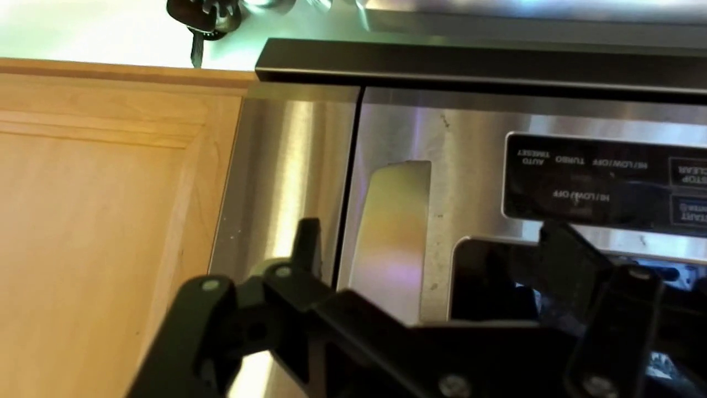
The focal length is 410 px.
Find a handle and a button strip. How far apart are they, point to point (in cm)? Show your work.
Handle: pixel (393, 237), depth ≈ 20.2 cm
Button strip: pixel (596, 179), depth ≈ 21.1 cm
Difference across the image ≈ 11.1 cm
Depth difference = 21.1 - 20.2 = 0.9 cm
Straight-line distance = √(difference across the image² + depth difference²) = √(11.1² + 0.9²) = 11.1 cm
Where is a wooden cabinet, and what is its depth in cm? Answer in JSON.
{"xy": [99, 221], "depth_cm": 34.4}
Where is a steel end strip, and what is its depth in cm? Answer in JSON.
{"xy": [276, 182], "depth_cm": 24.0}
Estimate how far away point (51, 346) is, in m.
0.32
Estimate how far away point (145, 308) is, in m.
0.32
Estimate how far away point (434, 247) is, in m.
0.21
